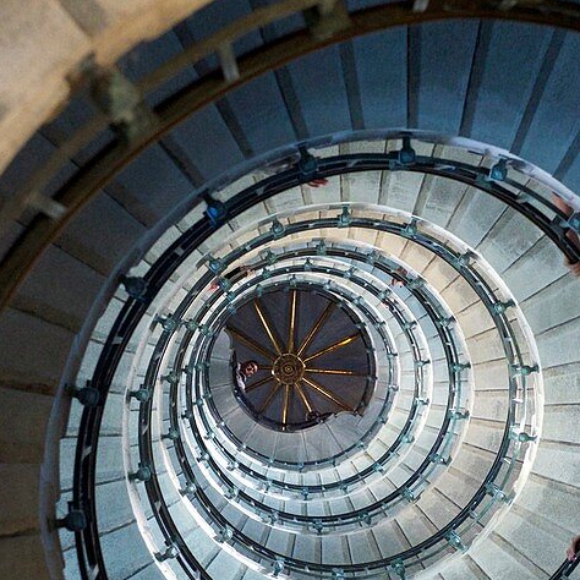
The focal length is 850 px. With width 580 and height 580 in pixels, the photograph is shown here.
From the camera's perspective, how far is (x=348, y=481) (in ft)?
59.6

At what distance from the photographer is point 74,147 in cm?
368

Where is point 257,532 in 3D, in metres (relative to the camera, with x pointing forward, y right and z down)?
(14.71, -0.55, 4.23)

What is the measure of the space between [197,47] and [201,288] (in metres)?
8.53

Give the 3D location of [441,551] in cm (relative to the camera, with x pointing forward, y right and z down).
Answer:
(1278, 234, 408)

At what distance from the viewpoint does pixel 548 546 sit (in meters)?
10.8

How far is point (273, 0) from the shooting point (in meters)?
6.12

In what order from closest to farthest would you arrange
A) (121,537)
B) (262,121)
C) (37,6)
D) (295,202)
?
(37,6) → (262,121) → (121,537) → (295,202)

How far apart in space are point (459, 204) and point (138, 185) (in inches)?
202

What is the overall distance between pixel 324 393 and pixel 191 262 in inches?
450

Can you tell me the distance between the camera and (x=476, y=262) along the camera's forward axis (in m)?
11.8

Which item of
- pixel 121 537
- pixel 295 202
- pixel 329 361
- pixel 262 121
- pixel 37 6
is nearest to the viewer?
pixel 37 6

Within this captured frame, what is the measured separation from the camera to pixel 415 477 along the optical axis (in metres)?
15.3

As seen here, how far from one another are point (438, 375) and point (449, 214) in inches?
249

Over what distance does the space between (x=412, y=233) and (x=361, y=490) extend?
7.13 metres

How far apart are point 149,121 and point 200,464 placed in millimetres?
11844

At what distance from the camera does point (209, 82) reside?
170 inches

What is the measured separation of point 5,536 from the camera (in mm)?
5993

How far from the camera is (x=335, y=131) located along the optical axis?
715 centimetres

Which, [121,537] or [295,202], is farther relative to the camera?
[295,202]

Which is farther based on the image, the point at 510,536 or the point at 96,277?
the point at 510,536

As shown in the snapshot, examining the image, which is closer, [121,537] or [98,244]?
[98,244]

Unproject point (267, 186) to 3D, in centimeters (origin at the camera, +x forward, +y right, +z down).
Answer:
(739, -15, -84)
